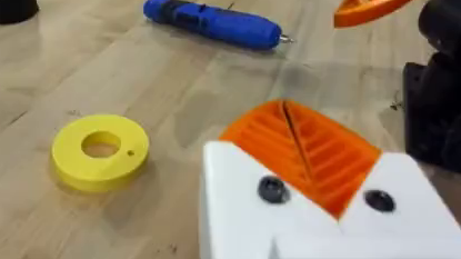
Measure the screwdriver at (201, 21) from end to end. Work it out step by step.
Actual size ~ 20.6 cm
Opposite edges: (143, 9), (281, 38)
Size in the image = sqrt((281 - 143)**2 + (38 - 9)**2) = 141 px
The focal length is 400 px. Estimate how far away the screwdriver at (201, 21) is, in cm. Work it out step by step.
Depth = focal length * actual size / size in the image = 400 * 20.6 / 141 = 58.4 cm
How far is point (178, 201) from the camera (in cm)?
34.8
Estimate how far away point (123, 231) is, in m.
0.320
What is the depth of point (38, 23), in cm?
58.9
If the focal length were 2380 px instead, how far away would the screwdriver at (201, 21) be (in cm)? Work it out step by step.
Depth = focal length * actual size / size in the image = 2380 * 20.6 / 141 = 347.7 cm
